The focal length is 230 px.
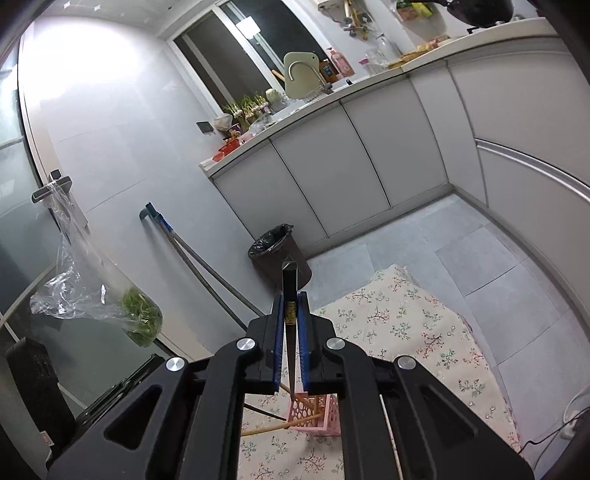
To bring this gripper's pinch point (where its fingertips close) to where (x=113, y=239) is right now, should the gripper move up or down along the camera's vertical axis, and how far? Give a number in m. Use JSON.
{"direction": "up", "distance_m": 0.052}

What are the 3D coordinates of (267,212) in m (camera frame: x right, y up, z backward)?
(-0.136, 0.182, -1.279)

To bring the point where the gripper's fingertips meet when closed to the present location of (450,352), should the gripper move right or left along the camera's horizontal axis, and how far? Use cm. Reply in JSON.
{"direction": "right", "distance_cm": 30.3}

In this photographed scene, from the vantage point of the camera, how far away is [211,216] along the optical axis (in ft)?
3.543

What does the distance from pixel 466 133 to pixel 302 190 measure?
873mm

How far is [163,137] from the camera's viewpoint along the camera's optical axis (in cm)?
93.5

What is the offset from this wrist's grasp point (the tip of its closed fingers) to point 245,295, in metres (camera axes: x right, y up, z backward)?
(-0.224, -0.210, -0.938)

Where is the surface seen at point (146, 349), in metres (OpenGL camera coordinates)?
(-0.354, -0.257, -0.431)

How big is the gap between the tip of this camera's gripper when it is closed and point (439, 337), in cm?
40.0

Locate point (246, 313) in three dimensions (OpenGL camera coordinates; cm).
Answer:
(-20.7, -32.1, -101.1)

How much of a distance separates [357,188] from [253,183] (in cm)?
56.4

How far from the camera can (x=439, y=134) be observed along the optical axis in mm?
877

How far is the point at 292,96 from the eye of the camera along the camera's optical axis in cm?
125.6

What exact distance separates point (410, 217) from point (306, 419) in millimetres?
1170

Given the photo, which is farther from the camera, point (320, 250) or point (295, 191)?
point (320, 250)

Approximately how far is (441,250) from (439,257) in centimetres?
3.9

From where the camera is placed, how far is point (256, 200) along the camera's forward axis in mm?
1249

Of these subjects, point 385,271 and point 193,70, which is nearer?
point 385,271

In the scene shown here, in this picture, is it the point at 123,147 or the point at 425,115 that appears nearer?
the point at 123,147

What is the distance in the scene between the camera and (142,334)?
0.325m

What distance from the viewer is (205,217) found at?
1.037m

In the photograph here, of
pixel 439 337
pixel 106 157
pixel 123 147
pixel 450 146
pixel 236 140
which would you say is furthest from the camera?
pixel 236 140

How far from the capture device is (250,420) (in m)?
0.414

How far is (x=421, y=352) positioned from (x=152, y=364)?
44.6cm

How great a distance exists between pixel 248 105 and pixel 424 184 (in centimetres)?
135.9

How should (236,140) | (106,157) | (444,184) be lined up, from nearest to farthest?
(106,157), (444,184), (236,140)

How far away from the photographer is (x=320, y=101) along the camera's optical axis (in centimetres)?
92.9
